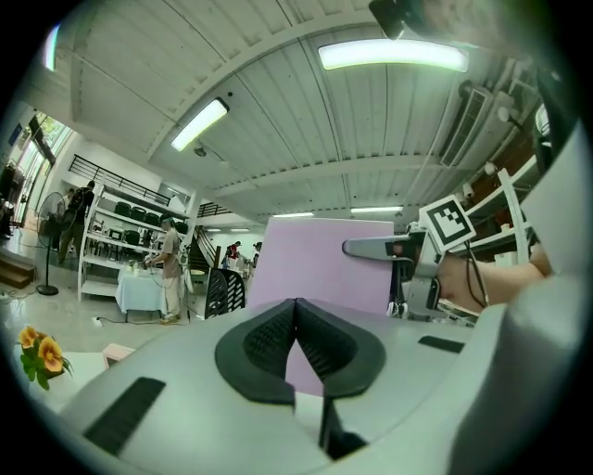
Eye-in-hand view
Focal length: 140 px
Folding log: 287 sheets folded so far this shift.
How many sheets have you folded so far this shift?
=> I have folded 287 sheets so far this shift.
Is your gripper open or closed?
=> Closed, or nearly so.
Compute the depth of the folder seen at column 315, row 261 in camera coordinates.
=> It's 0.233 m away.
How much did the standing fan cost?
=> Can't tell from the photo.
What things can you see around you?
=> I can see a flat pinkish-purple panel, another gripper with a square black-and-white marker, orange flowers, a standing fan, shelves, a cloth-covered table, a mesh-backed chair and some people.
